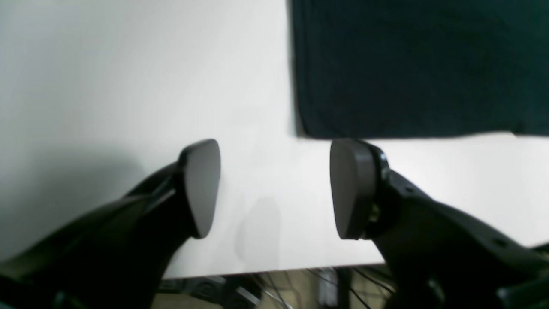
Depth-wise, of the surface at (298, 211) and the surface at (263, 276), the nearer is the surface at (298, 211).
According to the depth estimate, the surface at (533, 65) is 23 cm from the camera.
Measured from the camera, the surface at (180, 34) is 18 cm away.
